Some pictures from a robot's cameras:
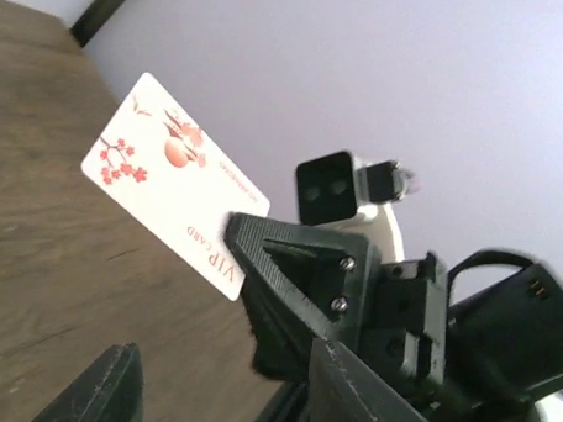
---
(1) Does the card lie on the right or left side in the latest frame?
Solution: Left.
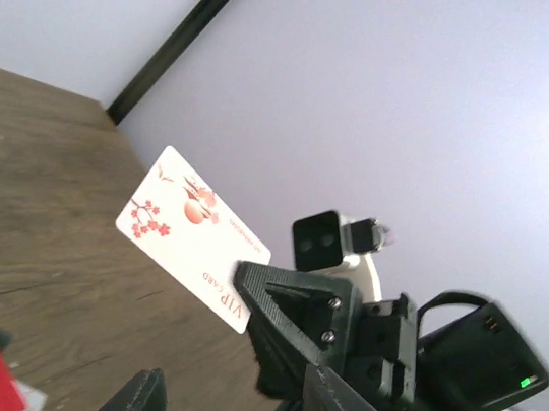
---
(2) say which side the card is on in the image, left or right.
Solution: Left.
